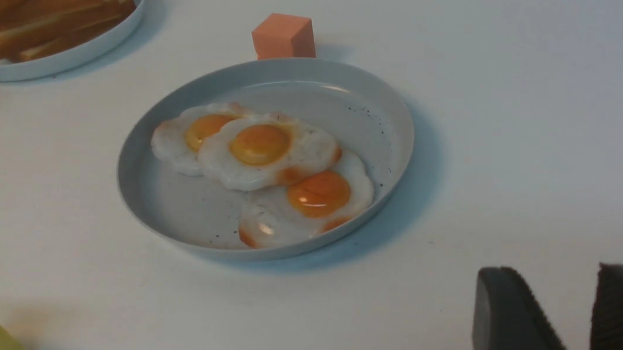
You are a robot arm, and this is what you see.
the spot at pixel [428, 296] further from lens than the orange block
no
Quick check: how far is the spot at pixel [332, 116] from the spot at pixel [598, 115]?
17.7 cm
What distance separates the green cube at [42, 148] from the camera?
green cube not found
